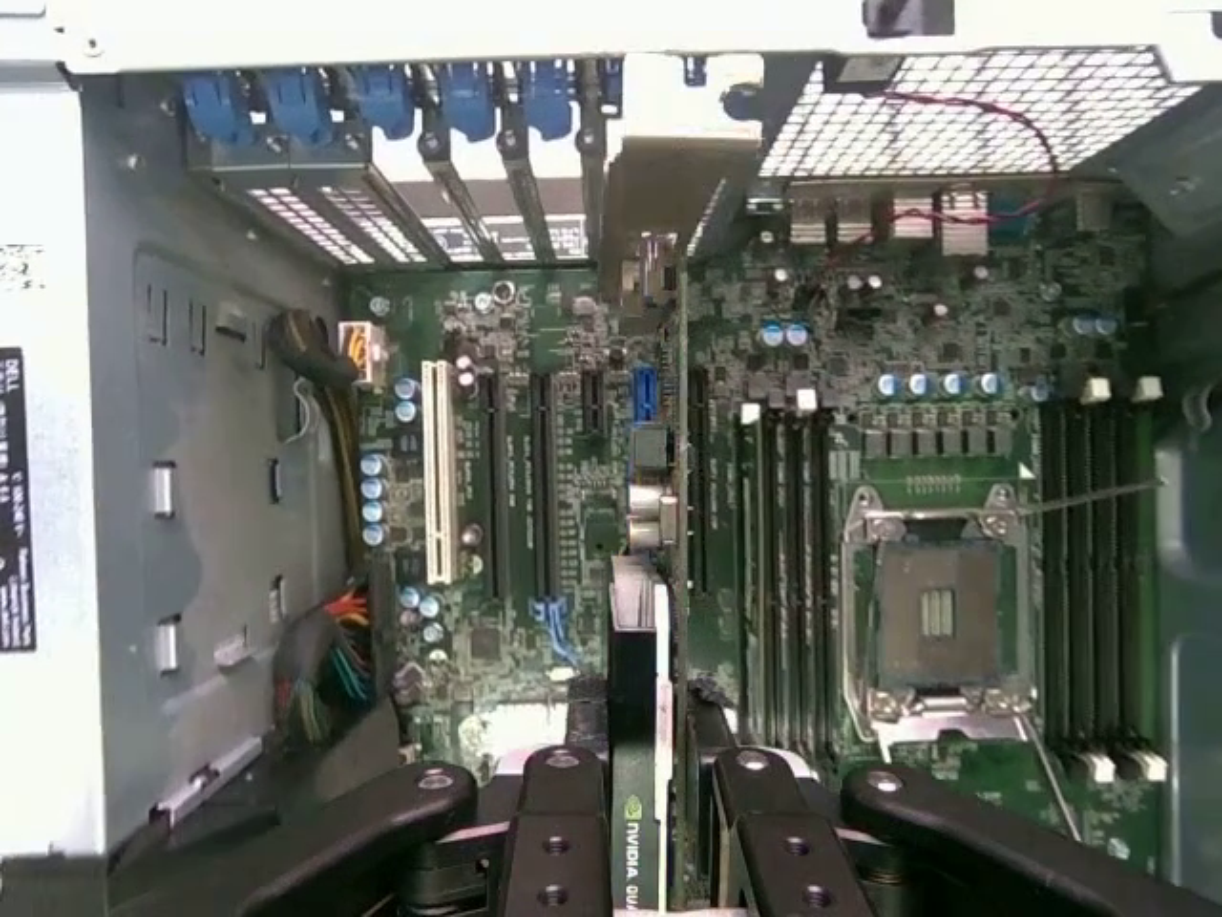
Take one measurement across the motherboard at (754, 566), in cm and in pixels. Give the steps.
True span: about 30.4 cm
Edges: (400, 591), (1152, 538)
Apparent span = sqrt((1152 - 400)^2 + (591 - 538)^2) = 754 px
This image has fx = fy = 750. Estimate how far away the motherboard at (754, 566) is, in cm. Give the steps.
Depth = focal length * true span / apparent span = 750 * 30.4 / 754 = 30.2 cm
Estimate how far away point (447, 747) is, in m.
0.303
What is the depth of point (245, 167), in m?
0.194
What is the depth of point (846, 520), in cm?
30.2
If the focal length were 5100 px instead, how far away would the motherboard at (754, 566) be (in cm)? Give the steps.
Depth = focal length * true span / apparent span = 5100 * 30.4 / 754 = 205.6 cm
